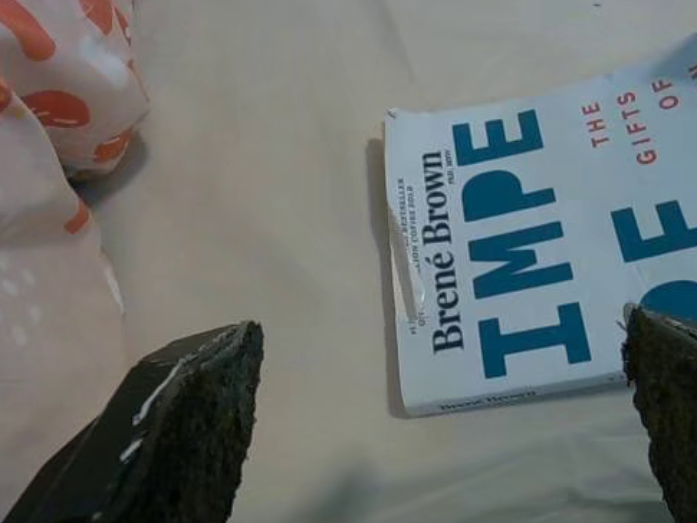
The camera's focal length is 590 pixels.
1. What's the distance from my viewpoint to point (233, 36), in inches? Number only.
13.6
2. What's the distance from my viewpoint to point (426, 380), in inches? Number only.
8.7
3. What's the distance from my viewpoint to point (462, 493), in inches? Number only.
8.3
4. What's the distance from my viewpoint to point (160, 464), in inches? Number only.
2.7
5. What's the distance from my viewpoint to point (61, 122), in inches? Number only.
9.0
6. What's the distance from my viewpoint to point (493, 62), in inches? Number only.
11.7
